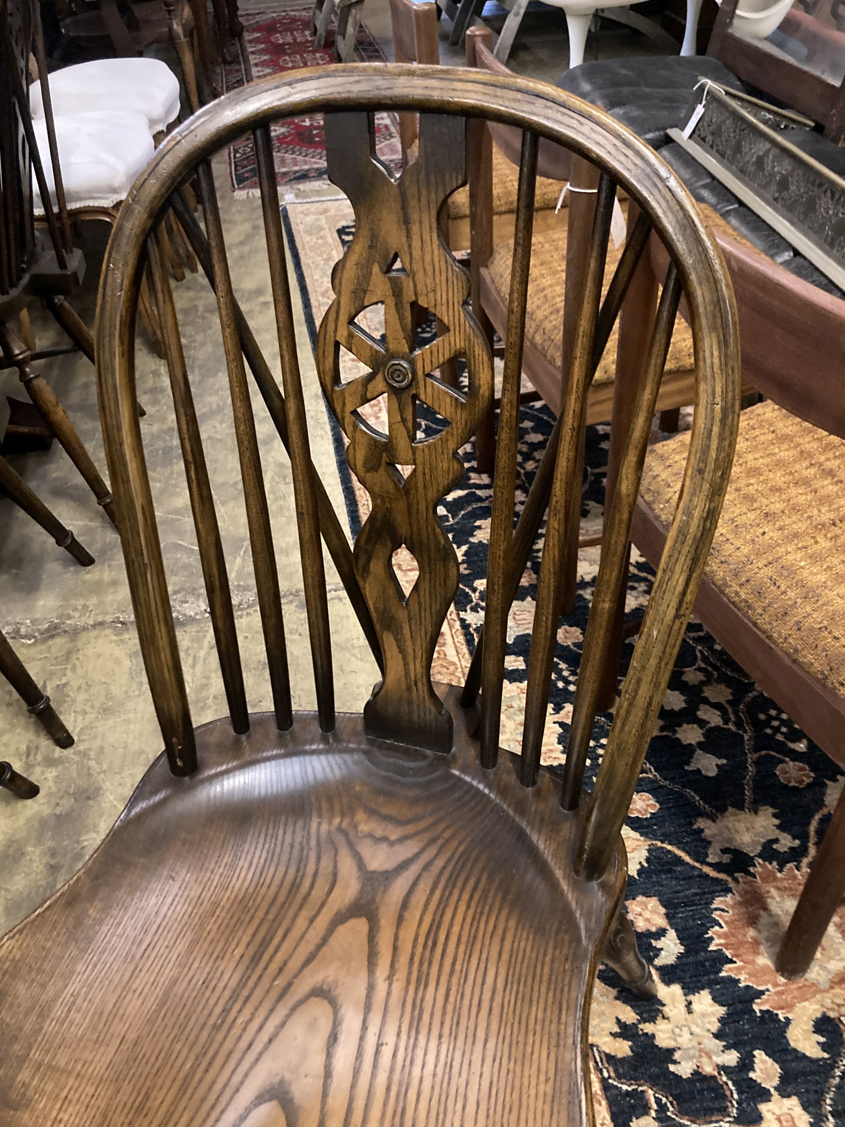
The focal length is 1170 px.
### how far is it the chair spindle at (508, 461) to the chair splat cutout at (402, 379)
Use a full sentence.
The 3D distance between the chair spindle at (508, 461) and the chair splat cutout at (402, 379) comes to 10.3 centimetres.

### If I'm looking through this camera, how far away is the chair splat cutout at (402, 379)? Use a full sentence.
The distance from the camera to the chair splat cutout at (402, 379) is 90.2 centimetres.

### Could you check if the spot at pixel (786, 332) is closer to the camera than 200 centimetres?
Yes

### Is the camera closer to the spot at pixel (754, 144) than to the spot at pixel (230, 778)?
No

